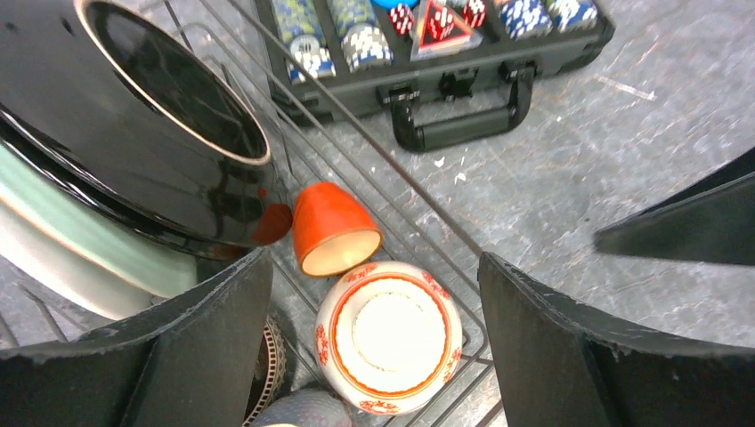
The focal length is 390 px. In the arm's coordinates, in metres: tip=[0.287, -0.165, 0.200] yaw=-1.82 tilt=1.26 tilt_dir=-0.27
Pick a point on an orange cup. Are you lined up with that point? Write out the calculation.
Orange cup: pixel (336, 231)
Going straight down, the gripper lands at: (372, 303)
Error right in the image ~ -0.025 m
Error up in the image ~ 0.048 m
Image right, in the arm's axes = (cos(yaw), sin(yaw)) = (cos(-1.82), sin(-1.82)) = (-0.247, -0.969)
Image up, in the arm's axes = (-sin(yaw), cos(yaw)) = (0.969, -0.247)
Move = error right * image right + error up * image up = -0.025 * (-0.247, -0.969) + 0.048 * (0.969, -0.247) = (0.053, 0.012) m
Goal = tip + move = (0.287, -0.165) + (0.053, 0.012) = (0.340, -0.153) m
Distance to move = sqrt(0.053**2 + 0.012**2) = 0.054 m
Lined up (within 0.02 m)? 0.054 >= 0.02, so no
